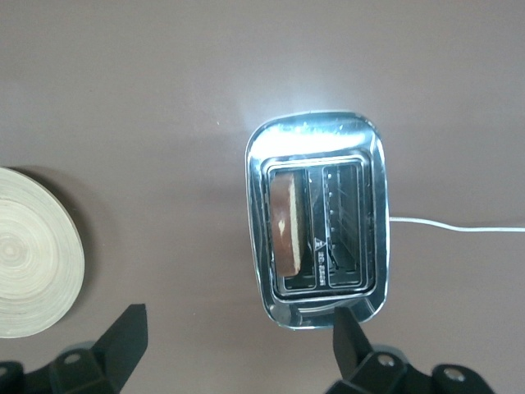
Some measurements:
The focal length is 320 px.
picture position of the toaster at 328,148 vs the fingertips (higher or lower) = higher
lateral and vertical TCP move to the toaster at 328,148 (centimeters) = right: 8.1 and up: 9.2
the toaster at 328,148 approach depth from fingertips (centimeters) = 18.6
